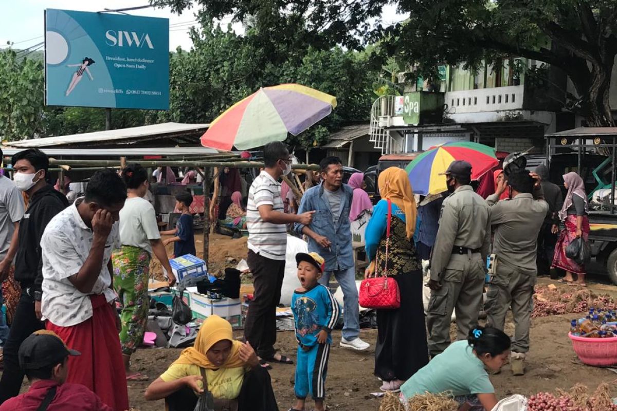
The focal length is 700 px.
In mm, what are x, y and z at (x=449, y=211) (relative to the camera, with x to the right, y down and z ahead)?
(1134, 48, 5605)

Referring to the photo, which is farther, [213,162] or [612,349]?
[213,162]

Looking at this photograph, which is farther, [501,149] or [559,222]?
[501,149]

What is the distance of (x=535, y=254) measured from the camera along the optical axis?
6145 mm

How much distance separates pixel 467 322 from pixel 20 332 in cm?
344

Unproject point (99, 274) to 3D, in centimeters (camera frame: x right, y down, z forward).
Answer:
(-113, 37, 379)

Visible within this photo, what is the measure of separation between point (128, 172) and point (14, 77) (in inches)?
931

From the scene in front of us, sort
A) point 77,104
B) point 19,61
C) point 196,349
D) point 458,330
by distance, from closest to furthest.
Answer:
1. point 196,349
2. point 458,330
3. point 77,104
4. point 19,61

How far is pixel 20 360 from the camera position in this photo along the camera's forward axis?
3295mm

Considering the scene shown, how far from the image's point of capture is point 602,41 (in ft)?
50.0

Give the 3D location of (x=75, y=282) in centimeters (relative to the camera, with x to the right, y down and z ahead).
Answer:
(-125, 41, 373)

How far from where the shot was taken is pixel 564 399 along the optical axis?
446 centimetres

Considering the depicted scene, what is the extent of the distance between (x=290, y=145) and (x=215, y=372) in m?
23.7

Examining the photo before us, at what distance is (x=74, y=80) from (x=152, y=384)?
1813 centimetres

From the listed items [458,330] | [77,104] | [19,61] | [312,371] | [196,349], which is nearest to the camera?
[196,349]

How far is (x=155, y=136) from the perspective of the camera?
14961 millimetres

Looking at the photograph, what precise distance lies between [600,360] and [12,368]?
4.81 m

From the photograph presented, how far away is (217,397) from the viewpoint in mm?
3758

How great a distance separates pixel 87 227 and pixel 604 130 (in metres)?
9.99

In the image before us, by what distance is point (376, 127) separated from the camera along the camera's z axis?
25.0 metres

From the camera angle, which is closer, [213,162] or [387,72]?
[213,162]

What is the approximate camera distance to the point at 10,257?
5.28 metres

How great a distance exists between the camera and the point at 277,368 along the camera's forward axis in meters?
6.07
